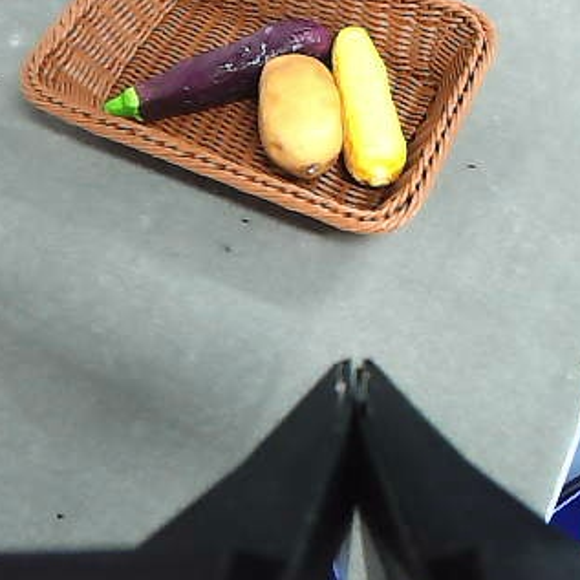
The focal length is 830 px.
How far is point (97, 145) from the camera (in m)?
0.611
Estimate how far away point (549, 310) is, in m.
0.537
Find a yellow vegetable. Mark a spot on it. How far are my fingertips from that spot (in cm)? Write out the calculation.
Where the fingertips would meet: at (353, 386), depth ≈ 13.3 cm
Yellow vegetable: at (370, 103), depth ≈ 55.9 cm
Ahead = object depth - fingertip depth = 55.9 - 13.3 = 42.6 cm
Right of the fingertips ≈ 1.1 cm
Down from the fingertips ≈ -10.5 cm
Straight-line distance = √(ahead² + right² + down²) = √(42.6² + 1.1² + (-10.5)²) = 43.9 cm
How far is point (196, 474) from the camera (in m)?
0.494
